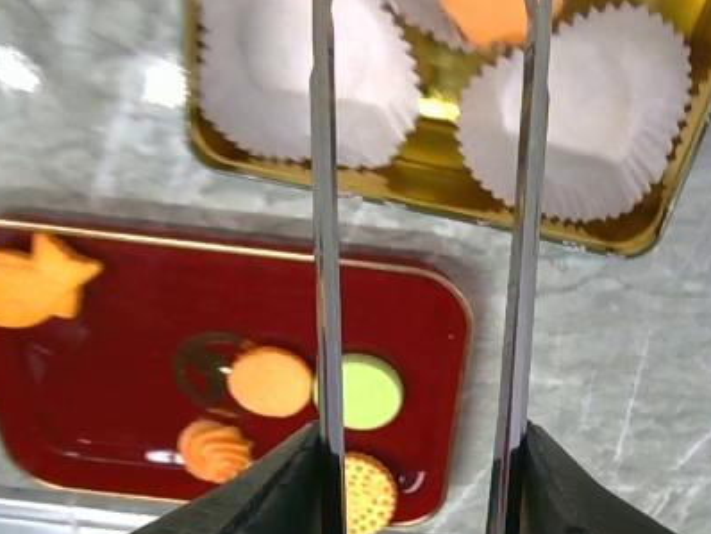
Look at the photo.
In top-left-origin pixel coordinates, is the y of the orange fish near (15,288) minus the y of the orange swirl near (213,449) negative or positive? Negative.
When swapping the orange fish and the orange swirl, which object travels toward the left of the frame: the orange swirl or the orange fish? The orange swirl.
If the orange swirl were mistakenly moved to exactly where the orange fish is, would it shift to the right or left? Left.
Taking min over x of the image's centre point and the red tray near (95,392), which would be picked, the centre or the object? The object.
